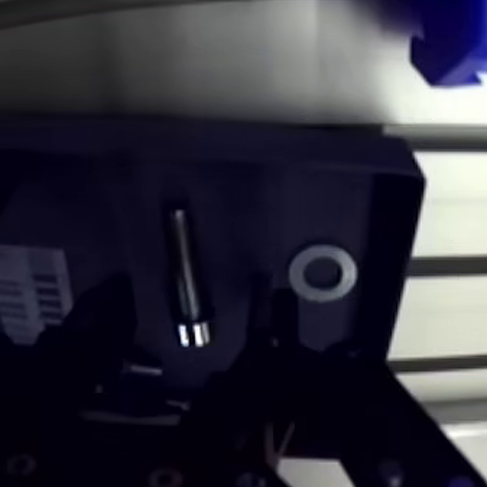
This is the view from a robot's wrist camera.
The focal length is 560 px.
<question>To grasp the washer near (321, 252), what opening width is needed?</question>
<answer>23 millimetres</answer>
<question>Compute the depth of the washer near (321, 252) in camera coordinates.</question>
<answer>185 millimetres</answer>
